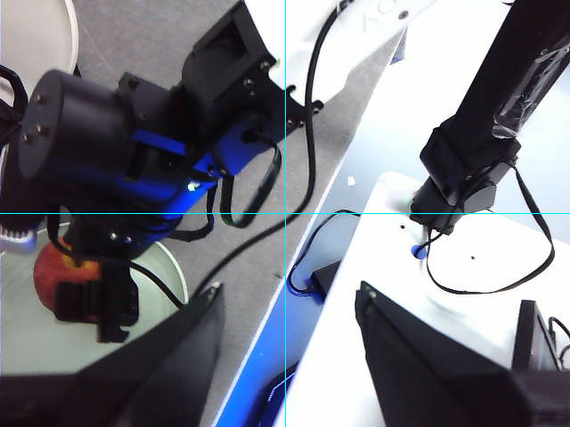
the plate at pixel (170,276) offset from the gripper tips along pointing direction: 278mm
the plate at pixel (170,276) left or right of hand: Left
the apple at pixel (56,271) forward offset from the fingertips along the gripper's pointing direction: 182mm
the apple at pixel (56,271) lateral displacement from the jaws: Left by 188mm
